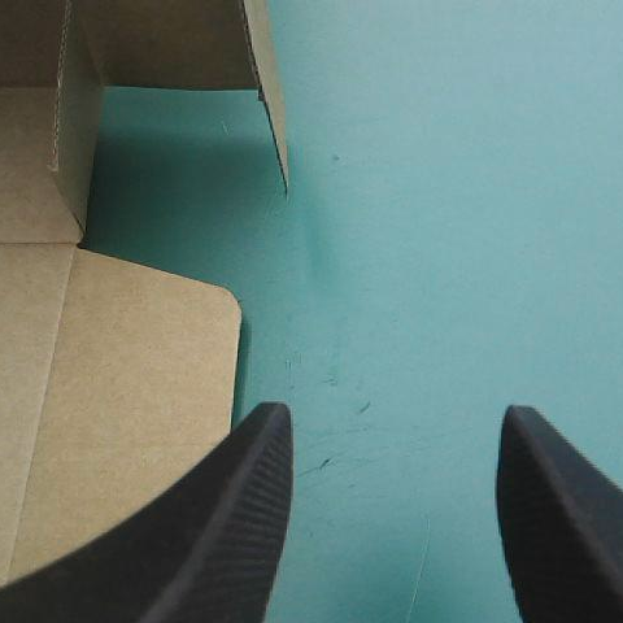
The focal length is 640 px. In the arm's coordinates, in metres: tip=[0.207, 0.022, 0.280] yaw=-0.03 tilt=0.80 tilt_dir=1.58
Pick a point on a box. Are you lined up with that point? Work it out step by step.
Box: pixel (104, 390)
Going straight down, the gripper lands at: (404, 529)
Error right in the picture ≈ -0.149 m
Error up in the picture ≈ 0.063 m
Picture right, in the arm's axes = (cos(yaw), sin(yaw)) = (cos(-0.03), sin(-0.03)) = (1.000, -0.030)
Picture up, in the arm's axes = (-sin(yaw), cos(yaw)) = (0.030, 1.000)
Move = error right × picture right + error up × picture up = -0.149 × (1.000, -0.030) + 0.063 × (0.030, 1.000) = (-0.147, 0.067) m
Target = tip + move = (0.207, 0.022) + (-0.147, 0.067) = (0.060, 0.089) m
Distance to move = √((-0.147)² + 0.067²) = 0.162 m
Lined up (within 0.02 m)? 0.162 ≥ 0.02, so no
